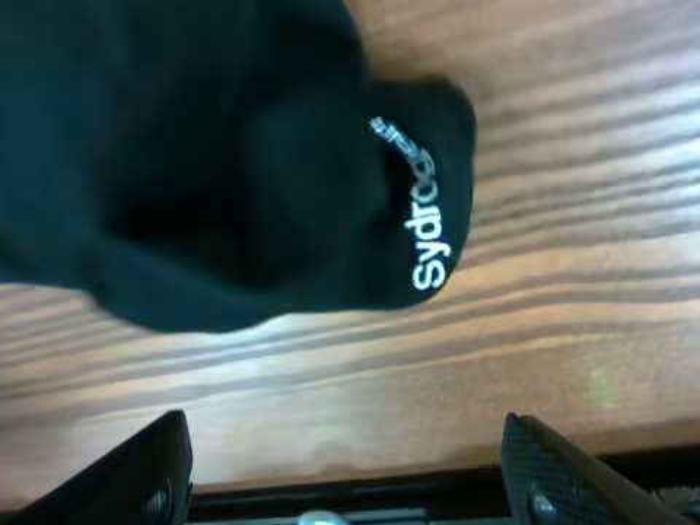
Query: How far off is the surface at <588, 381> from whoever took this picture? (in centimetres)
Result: I'd say 19.3 centimetres.
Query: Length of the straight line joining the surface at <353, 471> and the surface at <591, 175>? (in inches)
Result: I'd say 7.7 inches.
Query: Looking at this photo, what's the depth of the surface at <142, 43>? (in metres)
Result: 0.130 metres.
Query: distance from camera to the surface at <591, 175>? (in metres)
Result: About 0.139 metres from the camera.
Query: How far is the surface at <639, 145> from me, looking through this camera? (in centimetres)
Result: The surface at <639, 145> sits about 13.2 centimetres away.
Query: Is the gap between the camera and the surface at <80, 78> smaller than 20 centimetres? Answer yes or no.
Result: Yes.
